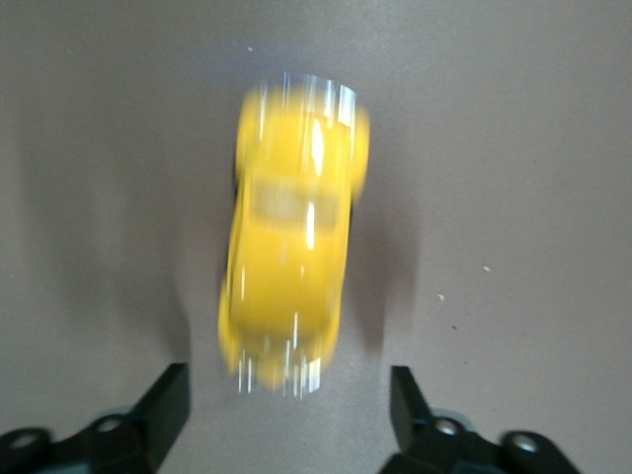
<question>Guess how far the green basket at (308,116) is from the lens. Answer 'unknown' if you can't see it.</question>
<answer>unknown</answer>
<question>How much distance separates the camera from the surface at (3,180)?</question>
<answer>14cm.</answer>
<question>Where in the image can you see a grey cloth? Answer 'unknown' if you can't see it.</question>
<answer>unknown</answer>
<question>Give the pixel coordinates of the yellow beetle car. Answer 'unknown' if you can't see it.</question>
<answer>(292,253)</answer>
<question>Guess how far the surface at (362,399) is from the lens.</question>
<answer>17cm.</answer>
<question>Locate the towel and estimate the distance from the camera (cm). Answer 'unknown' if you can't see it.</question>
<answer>unknown</answer>
